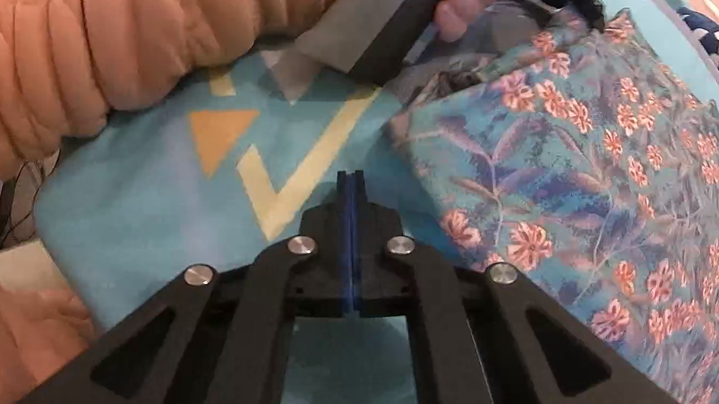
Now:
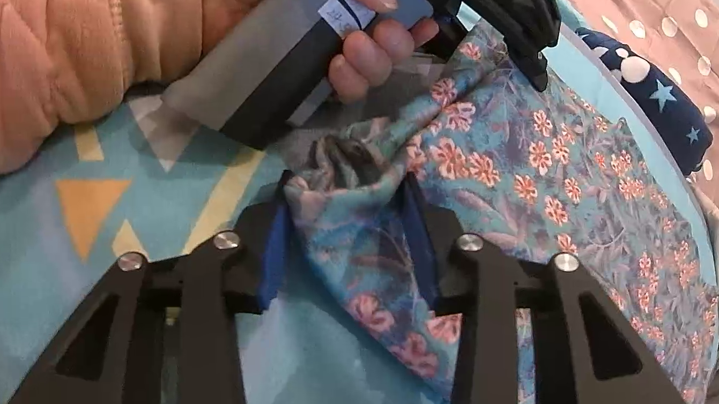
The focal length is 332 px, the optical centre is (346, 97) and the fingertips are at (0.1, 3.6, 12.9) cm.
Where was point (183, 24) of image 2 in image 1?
out of view
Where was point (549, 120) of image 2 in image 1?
[636, 88]
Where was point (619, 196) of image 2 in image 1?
[700, 176]
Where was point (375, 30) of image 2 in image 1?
out of view
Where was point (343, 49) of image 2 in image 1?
out of view
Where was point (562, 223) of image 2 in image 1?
[642, 185]
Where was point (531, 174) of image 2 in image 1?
[618, 132]
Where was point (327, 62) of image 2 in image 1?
[434, 7]
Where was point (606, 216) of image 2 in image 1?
[684, 191]
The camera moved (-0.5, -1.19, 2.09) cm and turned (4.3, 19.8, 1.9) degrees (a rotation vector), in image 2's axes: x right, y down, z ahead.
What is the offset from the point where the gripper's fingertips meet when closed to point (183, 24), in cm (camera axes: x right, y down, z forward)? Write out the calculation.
Same point in image 1: out of view, so can't triangulate
Depth ≈ 11.4 cm
Right of the camera ≈ -6.2 cm
Down from the camera ≈ -2.8 cm
From the fingertips = (right, down, depth) − fingertips = (-6.2, -2.8, 11.4) − (0.1, 3.6, 12.9) = (-6.3, -6.4, -1.5) cm
Between the fingers? no
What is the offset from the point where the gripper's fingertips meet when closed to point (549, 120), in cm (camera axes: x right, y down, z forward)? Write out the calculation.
Same point in image 1: (636, 88)
Lens distortion: too large to triangulate
Depth ≈ 18.8 cm
Right of the camera ≈ 13.4 cm
Down from the camera ≈ 1.5 cm
From the fingertips = (right, down, depth) − fingertips = (13.4, 1.5, 18.8) − (0.1, 3.6, 12.9) = (13.3, -2.1, 5.9) cm
Between the fingers? no
